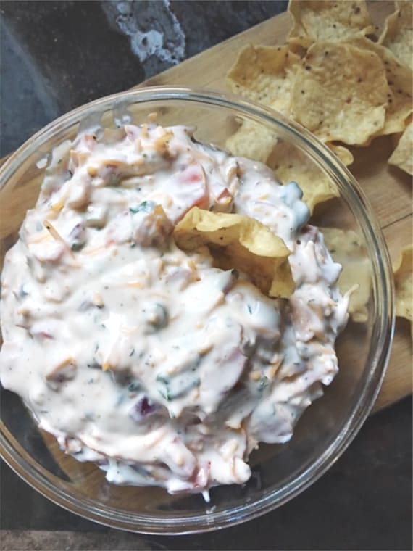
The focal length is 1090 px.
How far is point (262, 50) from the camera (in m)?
0.486
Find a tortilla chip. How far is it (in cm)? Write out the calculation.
Location: (240, 247)
Opposite edges: (183, 217), (293, 282)
Apparent size = √((293 - 183)² + (282 - 217)²) = 128 px
Actual size ≈ 4.8 cm
Depth = focal length · actual size / apparent size = 1090 · 4.8 / 128 = 40.9 cm
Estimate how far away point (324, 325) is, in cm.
43.2
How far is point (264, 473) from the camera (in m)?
0.481
